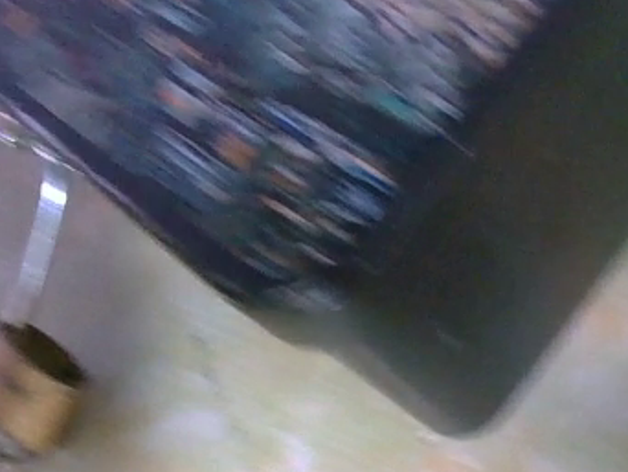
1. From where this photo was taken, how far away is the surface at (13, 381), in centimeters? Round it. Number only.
19
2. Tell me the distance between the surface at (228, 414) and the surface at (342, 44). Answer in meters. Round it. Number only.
0.11
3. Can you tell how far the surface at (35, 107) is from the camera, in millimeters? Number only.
129
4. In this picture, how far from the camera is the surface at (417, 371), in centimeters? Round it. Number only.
11
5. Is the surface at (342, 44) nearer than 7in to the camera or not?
Yes.
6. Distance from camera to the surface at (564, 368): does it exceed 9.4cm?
Yes.
